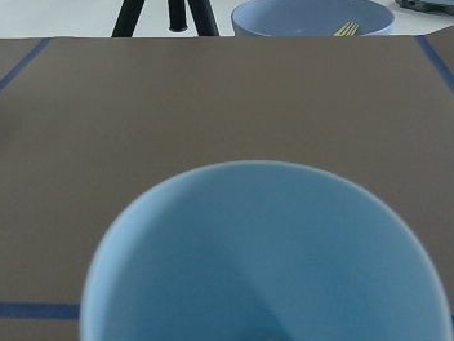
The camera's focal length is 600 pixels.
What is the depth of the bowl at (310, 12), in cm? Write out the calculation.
Actual size ≈ 19.5 cm
Edge pixels: (232, 14), (392, 14)
Apparent size = 392 − 232 = 160 px
Distance = focal length × actual size / apparent size = 600 × 19.5 / 160 = 73.1 cm
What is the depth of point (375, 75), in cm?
53.5
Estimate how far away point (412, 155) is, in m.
0.408
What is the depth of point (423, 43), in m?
0.604
